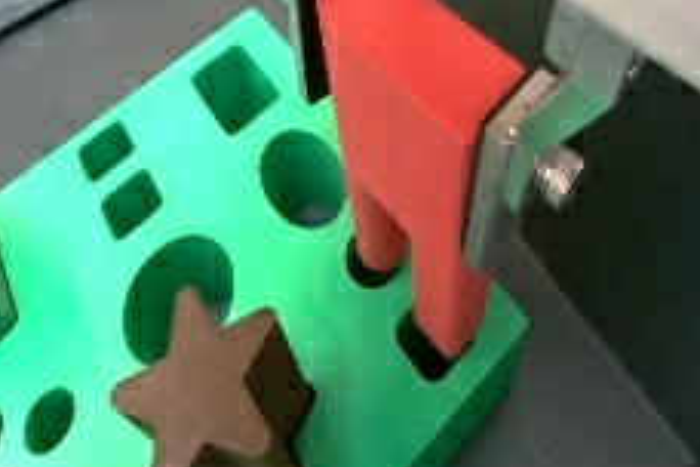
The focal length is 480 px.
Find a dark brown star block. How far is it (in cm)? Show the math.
Pixel: (225, 410)
Endpoints: (153, 447), (299, 374)
Span in the image = √((299 − 153)² + (447 − 374)²) = 163 px
Real span ≈ 5.1 cm
Distance = focal length × real span / span in the image = 480 × 5.1 / 163 = 15.0 cm
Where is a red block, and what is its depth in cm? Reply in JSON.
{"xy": [416, 87], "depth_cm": 11.6}
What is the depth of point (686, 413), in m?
0.212
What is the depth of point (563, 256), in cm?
25.0
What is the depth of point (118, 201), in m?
0.256
